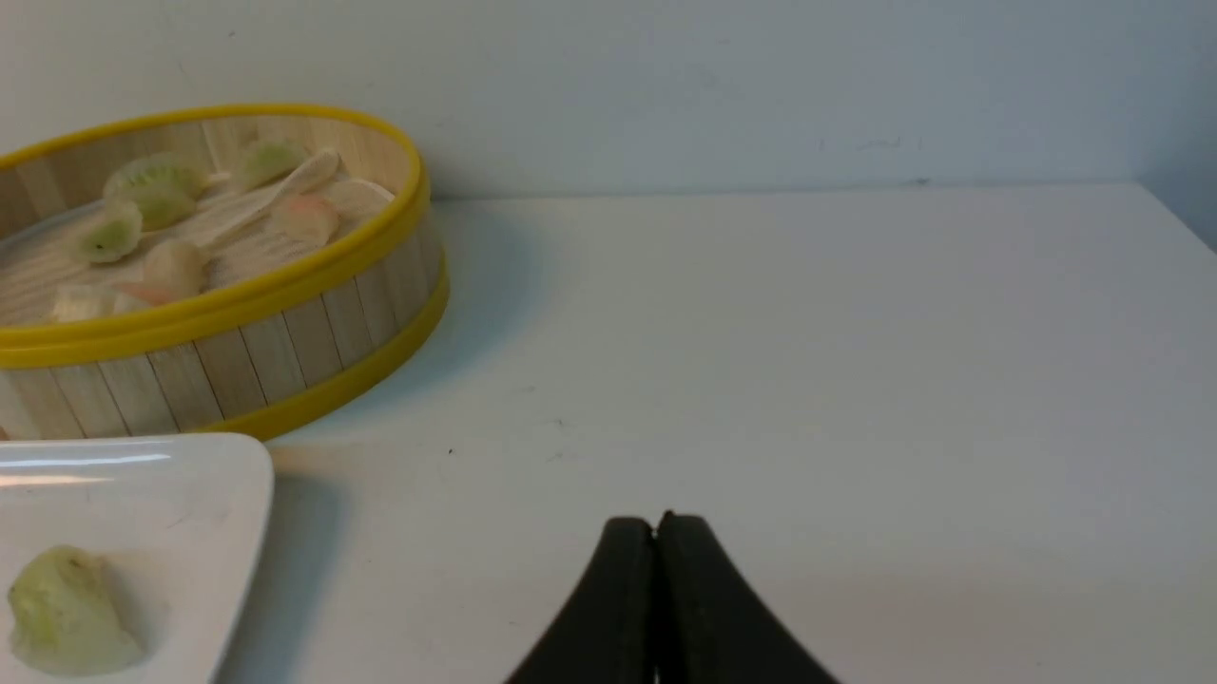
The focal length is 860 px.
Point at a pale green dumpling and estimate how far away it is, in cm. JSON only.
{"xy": [272, 158], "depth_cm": 54.0}
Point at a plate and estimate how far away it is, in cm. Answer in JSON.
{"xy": [154, 500], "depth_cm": 34.9}
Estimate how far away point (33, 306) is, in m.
0.43
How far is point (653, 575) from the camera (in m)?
0.10
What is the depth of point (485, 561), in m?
0.32
